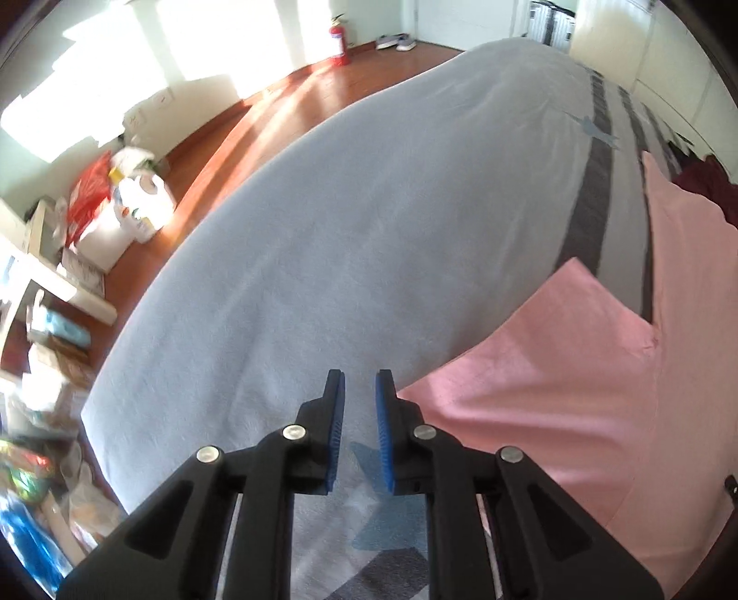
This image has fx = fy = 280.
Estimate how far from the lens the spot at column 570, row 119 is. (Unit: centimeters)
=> Approximately 31.0cm
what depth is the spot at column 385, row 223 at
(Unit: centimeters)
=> Approximately 21.5cm
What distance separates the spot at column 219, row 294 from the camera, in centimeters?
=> Approximately 19.6cm
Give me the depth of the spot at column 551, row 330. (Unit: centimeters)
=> Approximately 17.0cm
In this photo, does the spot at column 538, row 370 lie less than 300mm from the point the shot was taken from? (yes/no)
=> Yes
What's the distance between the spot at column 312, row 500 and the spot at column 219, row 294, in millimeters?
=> Approximately 158mm
